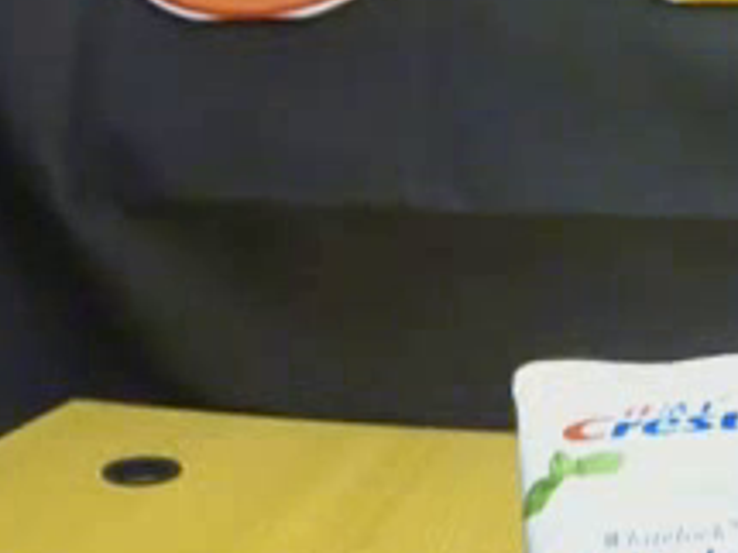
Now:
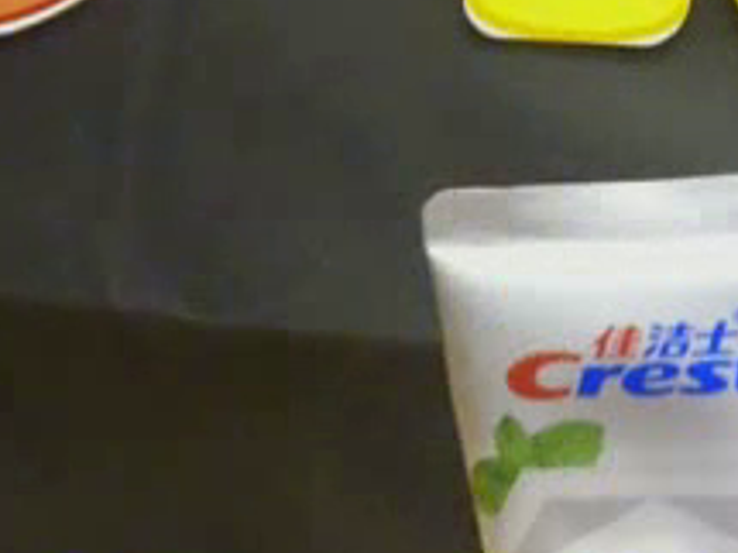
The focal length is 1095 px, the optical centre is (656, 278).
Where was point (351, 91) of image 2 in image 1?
[573, 41]
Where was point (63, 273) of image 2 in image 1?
[369, 180]
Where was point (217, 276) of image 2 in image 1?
[487, 176]
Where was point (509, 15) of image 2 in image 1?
out of view
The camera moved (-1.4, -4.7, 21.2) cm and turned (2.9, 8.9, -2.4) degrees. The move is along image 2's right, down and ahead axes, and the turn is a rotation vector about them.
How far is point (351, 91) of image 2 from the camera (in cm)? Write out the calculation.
Same point in image 1: (573, 41)
Lens distortion: too large to triangulate
Depth ≈ 48.6 cm
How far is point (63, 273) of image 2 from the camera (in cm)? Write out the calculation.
Same point in image 1: (369, 180)
Lens distortion: too large to triangulate
Depth ≈ 47.6 cm
